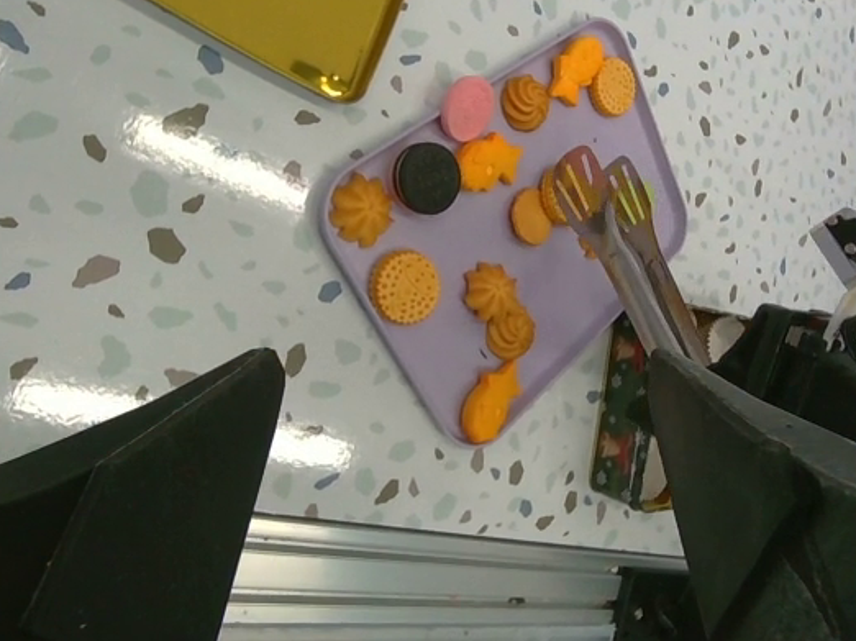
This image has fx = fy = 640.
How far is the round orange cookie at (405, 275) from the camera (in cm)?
41.2
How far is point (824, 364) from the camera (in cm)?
31.0
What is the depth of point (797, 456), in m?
0.084
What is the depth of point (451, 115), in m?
0.417
